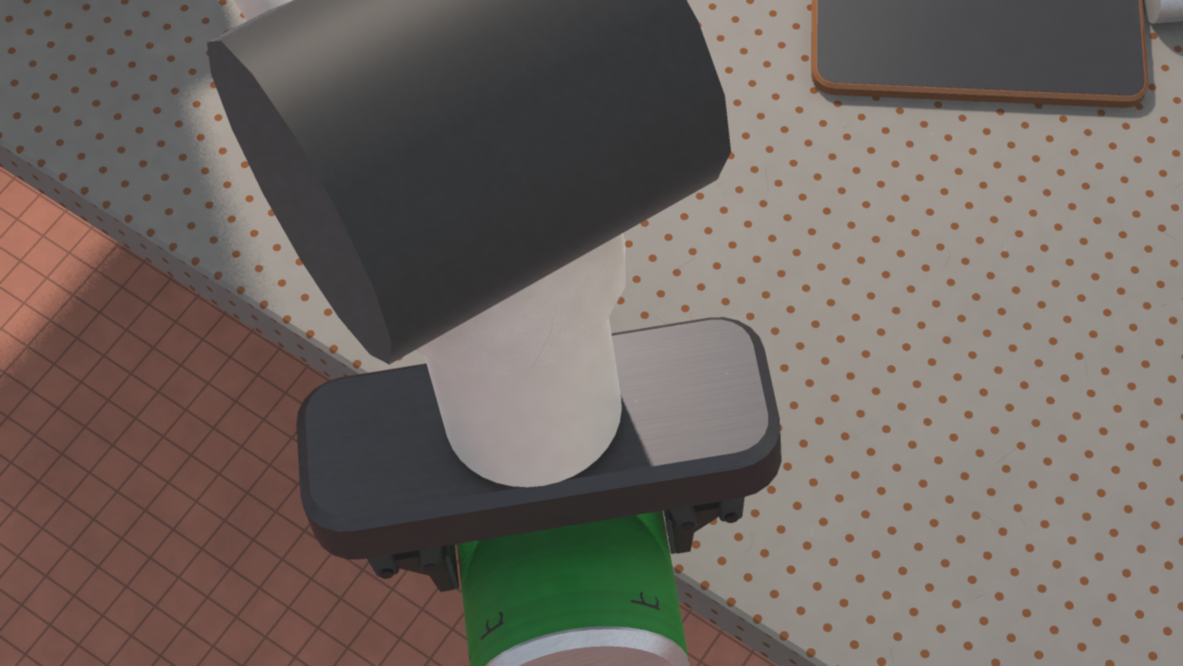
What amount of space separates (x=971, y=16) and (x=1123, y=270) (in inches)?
5.30

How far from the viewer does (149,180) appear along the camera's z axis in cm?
92.3

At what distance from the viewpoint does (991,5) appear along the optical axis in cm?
95.4

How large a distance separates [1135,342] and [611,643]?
0.30 m

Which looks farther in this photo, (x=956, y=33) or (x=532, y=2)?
(x=956, y=33)

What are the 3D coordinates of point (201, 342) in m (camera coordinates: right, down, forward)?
(-0.301, 0.008, 1.670)

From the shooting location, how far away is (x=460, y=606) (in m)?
1.57

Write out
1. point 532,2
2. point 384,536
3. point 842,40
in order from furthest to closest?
point 842,40 → point 384,536 → point 532,2

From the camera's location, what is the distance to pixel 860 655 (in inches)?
32.64

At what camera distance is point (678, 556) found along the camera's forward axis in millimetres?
847

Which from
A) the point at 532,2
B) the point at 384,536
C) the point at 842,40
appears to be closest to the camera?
the point at 532,2

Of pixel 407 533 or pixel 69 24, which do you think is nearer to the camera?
pixel 407 533

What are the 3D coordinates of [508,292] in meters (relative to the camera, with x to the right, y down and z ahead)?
(-0.022, -0.010, 0.562)

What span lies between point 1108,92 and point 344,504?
42.6 cm

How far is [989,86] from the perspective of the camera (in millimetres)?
935

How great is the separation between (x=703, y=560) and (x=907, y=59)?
0.811ft

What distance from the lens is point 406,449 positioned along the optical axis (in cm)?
68.6

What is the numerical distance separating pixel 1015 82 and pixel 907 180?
0.07 metres

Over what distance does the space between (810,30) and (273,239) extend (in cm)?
25.4

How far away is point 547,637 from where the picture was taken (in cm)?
70.3

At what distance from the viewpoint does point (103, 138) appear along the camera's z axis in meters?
0.93

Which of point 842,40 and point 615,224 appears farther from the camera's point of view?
point 842,40

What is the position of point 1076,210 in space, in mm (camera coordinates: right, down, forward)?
(206, -52, 917)
